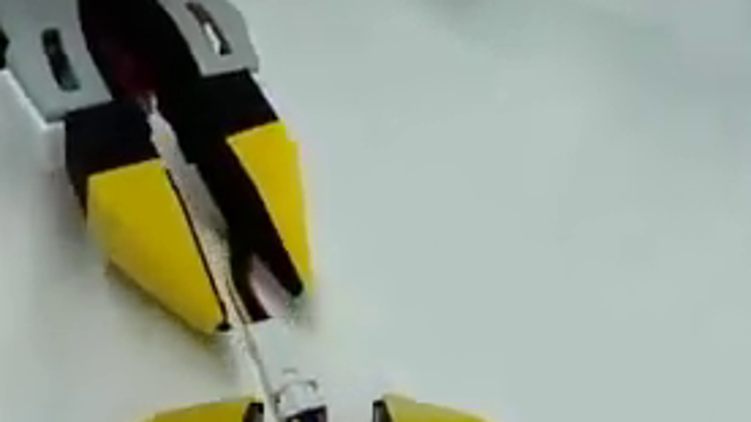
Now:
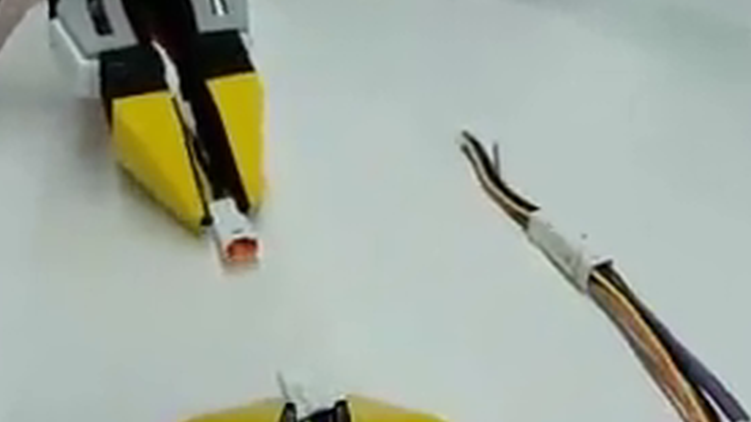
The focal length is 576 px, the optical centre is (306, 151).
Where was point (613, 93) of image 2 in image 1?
[459, 122]
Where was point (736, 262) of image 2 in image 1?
[547, 383]
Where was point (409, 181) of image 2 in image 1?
hidden
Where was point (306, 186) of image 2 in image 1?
[39, 271]
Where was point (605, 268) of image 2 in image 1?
[310, 411]
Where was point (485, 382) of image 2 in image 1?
out of view
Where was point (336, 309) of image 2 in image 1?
out of view
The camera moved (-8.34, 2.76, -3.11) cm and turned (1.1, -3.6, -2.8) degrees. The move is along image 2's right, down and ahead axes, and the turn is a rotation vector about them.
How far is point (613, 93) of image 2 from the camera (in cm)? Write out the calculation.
Match in image 1: (459, 122)
Lens distortion: too large to triangulate
Estimated depth ≈ 28.8 cm
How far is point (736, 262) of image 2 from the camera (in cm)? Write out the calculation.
Match in image 1: (547, 383)
Lens distortion: too large to triangulate
Estimated depth ≈ 16.0 cm
